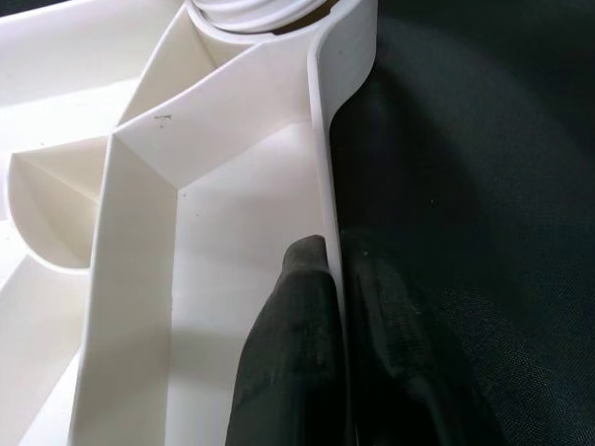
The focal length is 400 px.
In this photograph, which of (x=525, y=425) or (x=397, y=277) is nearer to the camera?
(x=397, y=277)

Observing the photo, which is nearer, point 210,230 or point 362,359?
point 362,359

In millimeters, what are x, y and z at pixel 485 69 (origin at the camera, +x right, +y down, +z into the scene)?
(70, -57, 147)

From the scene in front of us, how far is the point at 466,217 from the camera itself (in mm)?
126

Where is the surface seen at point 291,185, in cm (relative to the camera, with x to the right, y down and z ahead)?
(-0.2, -1.3, 14.3)

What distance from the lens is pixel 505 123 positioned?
5.38 inches

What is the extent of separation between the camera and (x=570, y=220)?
0.388ft

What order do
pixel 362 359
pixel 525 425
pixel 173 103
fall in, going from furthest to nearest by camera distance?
1. pixel 173 103
2. pixel 525 425
3. pixel 362 359

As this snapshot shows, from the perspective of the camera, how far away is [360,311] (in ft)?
0.22

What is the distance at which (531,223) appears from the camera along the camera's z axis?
0.12 meters

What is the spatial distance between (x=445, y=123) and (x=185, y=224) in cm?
10.3

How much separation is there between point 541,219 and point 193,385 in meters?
0.12

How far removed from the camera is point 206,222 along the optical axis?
0.15 m

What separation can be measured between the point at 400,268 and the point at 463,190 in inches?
2.84

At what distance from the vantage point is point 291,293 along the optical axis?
0.07 m

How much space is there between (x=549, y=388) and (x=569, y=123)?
0.280 ft

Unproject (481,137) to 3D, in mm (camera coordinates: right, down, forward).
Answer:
(63, -29, 137)

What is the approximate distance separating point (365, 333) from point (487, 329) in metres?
0.07

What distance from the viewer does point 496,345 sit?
10.9cm

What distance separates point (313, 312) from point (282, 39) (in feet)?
0.30

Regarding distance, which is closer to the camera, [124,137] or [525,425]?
[525,425]

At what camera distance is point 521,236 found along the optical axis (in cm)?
12.0

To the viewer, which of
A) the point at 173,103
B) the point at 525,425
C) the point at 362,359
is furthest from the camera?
the point at 173,103
